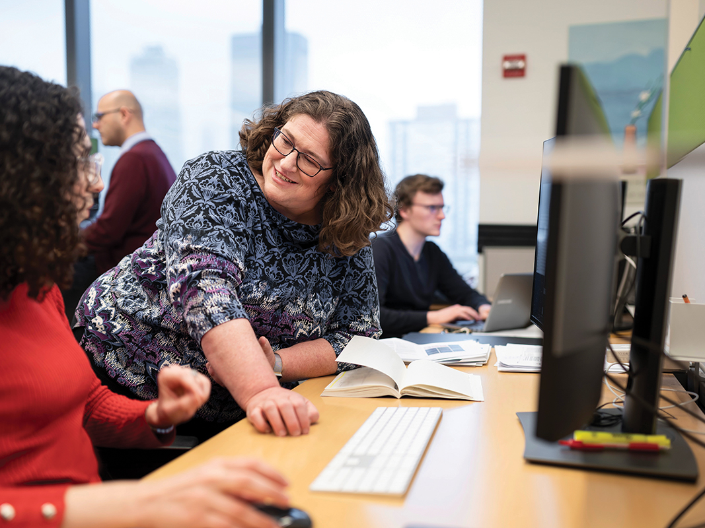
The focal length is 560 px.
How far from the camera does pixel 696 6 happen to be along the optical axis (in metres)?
2.83

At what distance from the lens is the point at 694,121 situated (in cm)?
172

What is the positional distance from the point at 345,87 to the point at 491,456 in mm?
3398

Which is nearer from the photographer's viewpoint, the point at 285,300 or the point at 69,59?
the point at 285,300

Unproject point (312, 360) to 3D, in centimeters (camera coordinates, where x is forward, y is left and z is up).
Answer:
(121, 9, -21)

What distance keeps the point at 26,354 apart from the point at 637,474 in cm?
80

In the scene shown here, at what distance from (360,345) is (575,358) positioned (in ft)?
2.07

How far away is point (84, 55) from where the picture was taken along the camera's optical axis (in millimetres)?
4012

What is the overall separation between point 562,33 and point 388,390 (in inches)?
120

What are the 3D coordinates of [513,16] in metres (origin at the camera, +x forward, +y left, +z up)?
(3.40, -0.98, 1.51)

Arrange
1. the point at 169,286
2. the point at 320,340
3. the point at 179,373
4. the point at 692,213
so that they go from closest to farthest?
1. the point at 179,373
2. the point at 169,286
3. the point at 320,340
4. the point at 692,213

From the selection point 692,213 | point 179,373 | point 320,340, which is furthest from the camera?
point 692,213

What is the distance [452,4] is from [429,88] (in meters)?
0.54

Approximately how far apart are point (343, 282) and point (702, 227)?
101cm

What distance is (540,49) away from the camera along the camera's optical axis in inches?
134

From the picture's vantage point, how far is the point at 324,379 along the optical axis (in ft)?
3.98

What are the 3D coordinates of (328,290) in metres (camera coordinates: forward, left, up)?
(1.30, 0.06, -0.06)

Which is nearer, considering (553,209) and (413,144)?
(553,209)

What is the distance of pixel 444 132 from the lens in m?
3.69

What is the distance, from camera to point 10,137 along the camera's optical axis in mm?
665

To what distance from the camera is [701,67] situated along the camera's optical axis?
1626mm

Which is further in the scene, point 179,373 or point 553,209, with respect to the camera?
point 179,373

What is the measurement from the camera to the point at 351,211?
1.30 m
